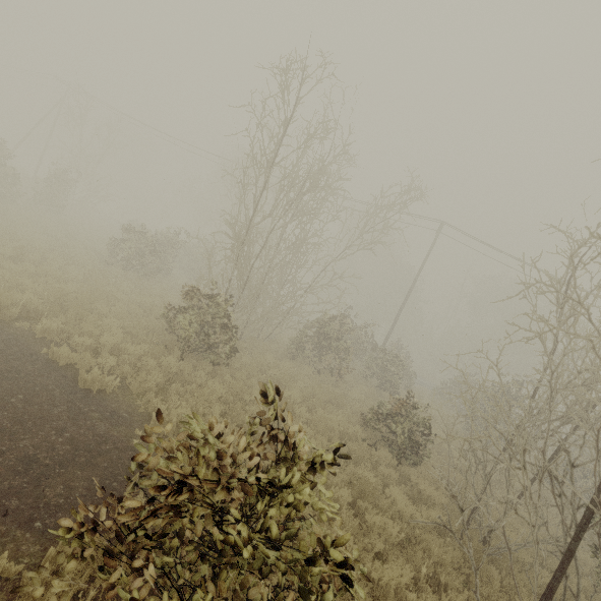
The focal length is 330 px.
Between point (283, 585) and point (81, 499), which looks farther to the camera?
point (81, 499)

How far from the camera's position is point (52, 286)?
412 inches

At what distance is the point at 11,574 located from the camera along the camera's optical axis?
134 inches

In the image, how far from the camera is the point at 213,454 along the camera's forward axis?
2484 mm

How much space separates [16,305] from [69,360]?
112 inches

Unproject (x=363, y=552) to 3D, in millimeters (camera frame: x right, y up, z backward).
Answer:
(1038, -4150, -5494)

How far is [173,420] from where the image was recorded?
6670mm

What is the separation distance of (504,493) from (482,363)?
3330 cm

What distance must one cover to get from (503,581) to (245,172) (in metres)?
12.1

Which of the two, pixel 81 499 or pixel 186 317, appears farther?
pixel 186 317

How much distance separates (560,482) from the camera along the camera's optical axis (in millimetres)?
5779

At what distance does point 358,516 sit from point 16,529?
19.1ft

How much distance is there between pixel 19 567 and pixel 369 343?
22098mm

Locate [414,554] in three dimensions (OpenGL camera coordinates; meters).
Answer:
(2.11, -4.70, -6.17)

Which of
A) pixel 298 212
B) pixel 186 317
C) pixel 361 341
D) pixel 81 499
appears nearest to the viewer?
pixel 81 499

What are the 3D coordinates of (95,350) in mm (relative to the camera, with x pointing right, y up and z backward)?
(-5470, -1319, -8699)

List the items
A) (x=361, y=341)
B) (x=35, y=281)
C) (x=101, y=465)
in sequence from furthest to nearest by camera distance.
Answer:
(x=361, y=341)
(x=35, y=281)
(x=101, y=465)

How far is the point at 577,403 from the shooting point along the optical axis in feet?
24.2

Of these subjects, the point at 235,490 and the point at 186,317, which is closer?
the point at 235,490

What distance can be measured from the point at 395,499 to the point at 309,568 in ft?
20.8

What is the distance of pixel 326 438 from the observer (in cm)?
887

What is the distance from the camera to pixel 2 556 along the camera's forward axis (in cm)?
341

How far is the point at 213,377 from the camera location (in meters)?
10.1
